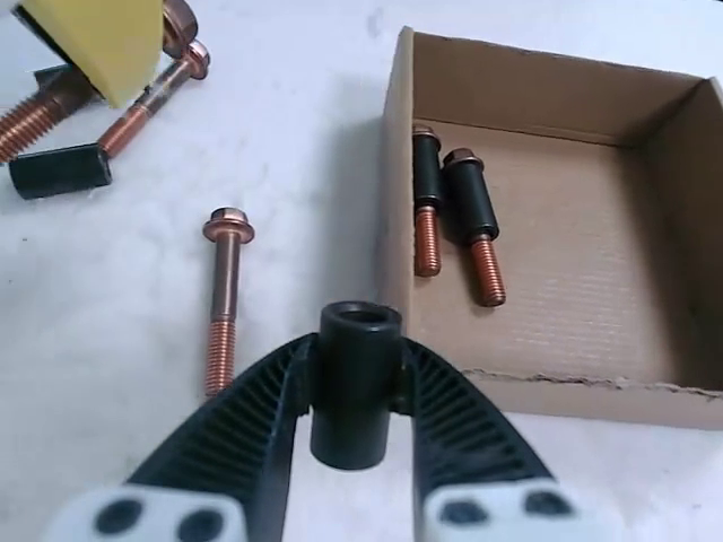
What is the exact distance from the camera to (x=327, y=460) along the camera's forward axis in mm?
126

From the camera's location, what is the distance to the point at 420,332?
20.4 cm

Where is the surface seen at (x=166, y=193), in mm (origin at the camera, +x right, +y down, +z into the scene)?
(-89, -34, 222)

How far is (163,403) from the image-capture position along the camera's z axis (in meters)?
0.18

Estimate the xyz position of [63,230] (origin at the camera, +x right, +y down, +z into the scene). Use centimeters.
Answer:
(-12.4, -1.6, 20.6)

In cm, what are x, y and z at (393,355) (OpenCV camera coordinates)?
(0.5, 2.0, 12.1)

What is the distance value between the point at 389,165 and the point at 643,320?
0.13 m

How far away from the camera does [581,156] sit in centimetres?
26.7

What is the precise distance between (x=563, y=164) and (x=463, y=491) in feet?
0.72

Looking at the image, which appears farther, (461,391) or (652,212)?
(652,212)

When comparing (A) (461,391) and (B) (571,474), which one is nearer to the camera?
(A) (461,391)

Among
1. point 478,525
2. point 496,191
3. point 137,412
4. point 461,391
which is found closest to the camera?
point 478,525

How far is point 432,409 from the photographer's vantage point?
102 mm

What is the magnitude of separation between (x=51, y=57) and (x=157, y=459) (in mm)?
248

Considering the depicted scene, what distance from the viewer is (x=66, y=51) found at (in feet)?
0.34

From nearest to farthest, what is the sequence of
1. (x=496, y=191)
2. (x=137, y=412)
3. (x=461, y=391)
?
(x=461, y=391)
(x=137, y=412)
(x=496, y=191)

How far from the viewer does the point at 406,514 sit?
17.2cm

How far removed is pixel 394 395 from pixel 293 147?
156 mm

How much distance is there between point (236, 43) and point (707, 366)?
27.6 cm

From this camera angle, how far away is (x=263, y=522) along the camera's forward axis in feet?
0.27

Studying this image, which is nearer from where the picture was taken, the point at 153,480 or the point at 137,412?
the point at 153,480

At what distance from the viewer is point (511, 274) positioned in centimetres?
22.5

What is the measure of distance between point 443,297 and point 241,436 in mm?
134
